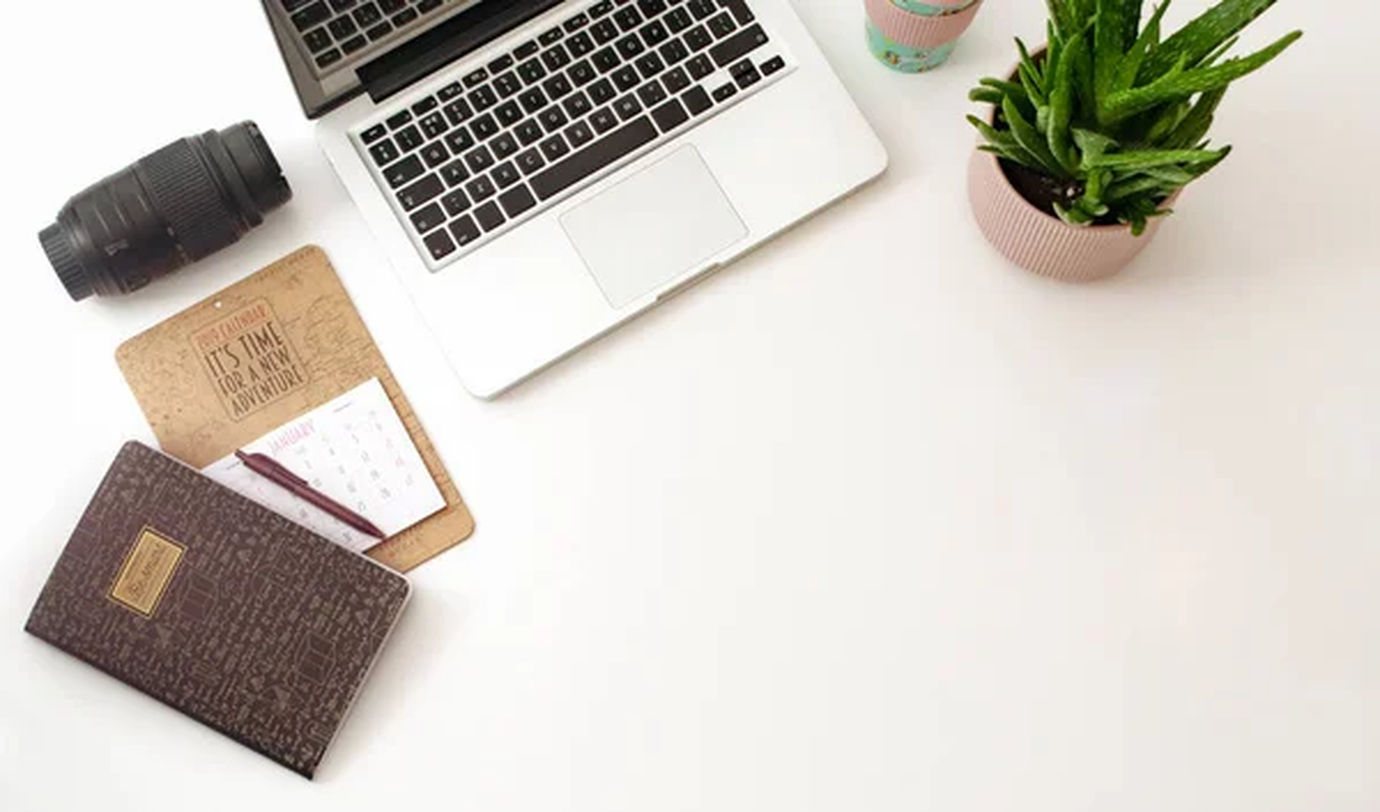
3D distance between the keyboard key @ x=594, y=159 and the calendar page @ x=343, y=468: 0.27m.
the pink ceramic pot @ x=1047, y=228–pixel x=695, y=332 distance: 0.24m.
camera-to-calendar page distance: 1.24m.
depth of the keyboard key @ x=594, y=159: 1.26m.
